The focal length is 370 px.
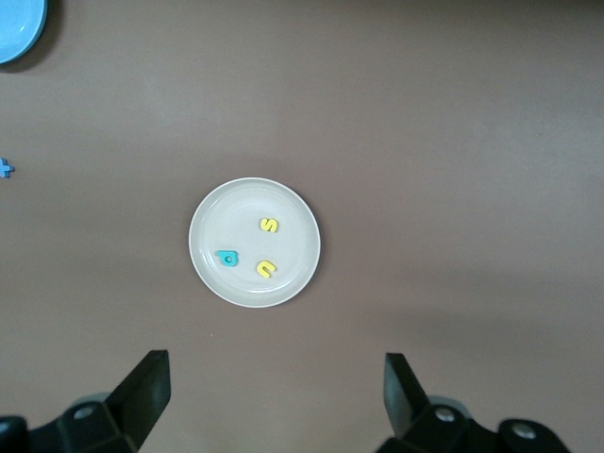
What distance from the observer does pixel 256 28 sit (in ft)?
1.707

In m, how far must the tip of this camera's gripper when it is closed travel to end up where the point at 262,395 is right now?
0.502

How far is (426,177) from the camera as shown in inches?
21.06

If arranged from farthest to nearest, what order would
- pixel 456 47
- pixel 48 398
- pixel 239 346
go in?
pixel 48 398, pixel 239 346, pixel 456 47

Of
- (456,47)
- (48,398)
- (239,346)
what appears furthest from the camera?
(48,398)

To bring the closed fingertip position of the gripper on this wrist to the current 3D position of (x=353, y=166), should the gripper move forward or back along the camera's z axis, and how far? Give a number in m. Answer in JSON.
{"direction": "forward", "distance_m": 0.376}

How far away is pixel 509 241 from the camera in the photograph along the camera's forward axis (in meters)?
0.540

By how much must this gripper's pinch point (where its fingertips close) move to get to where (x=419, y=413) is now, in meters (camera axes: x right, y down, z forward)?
(0.046, -0.003, -0.053)

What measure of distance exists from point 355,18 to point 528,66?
25.0 cm

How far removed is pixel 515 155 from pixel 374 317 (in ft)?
1.040

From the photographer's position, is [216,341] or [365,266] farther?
[216,341]

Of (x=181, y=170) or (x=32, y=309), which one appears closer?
(x=181, y=170)

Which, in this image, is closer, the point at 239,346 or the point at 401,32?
the point at 401,32

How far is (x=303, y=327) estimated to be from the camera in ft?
1.920

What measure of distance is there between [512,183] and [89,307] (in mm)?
698

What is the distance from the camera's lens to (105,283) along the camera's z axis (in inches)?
23.62

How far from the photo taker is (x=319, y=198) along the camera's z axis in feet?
1.808

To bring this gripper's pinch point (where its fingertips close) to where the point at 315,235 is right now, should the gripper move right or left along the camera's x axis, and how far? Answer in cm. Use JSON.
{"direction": "right", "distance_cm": 2.7}

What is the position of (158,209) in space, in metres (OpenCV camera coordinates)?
(-0.230, -0.028, 0.573)

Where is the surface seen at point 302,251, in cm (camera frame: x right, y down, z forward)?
(-0.3, 3.6, 55.5)

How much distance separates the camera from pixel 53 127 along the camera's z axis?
0.565 meters

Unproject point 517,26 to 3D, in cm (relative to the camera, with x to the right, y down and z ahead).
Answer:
(29.2, -27.5, 49.5)

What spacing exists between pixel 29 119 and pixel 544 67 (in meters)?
0.766

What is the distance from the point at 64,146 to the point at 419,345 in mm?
641

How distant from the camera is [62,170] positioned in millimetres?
575

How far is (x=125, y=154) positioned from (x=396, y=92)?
0.419 metres

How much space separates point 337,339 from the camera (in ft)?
1.914
